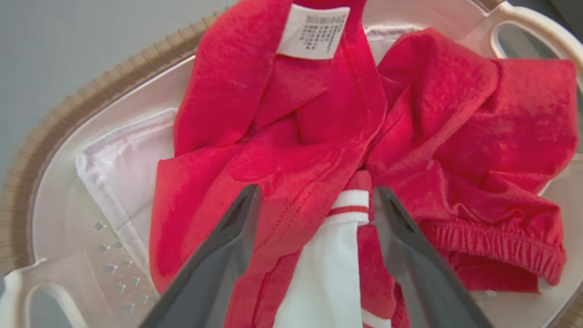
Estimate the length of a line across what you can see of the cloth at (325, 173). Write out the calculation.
Actual size ≈ 21.5 cm
Opposite edges: (168, 159), (537, 194)
Size in pixels = √((537 − 168)² + (194 − 159)²) = 371 px
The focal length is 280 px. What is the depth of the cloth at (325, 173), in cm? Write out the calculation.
Depth = focal length × actual size / size in pixels = 280 × 21.5 / 371 = 16.2 cm
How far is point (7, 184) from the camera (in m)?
0.110
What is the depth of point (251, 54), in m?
0.122
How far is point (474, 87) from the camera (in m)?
0.143
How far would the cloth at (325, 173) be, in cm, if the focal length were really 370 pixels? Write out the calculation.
Depth = focal length × actual size / size in pixels = 370 × 21.5 / 371 = 21.4 cm
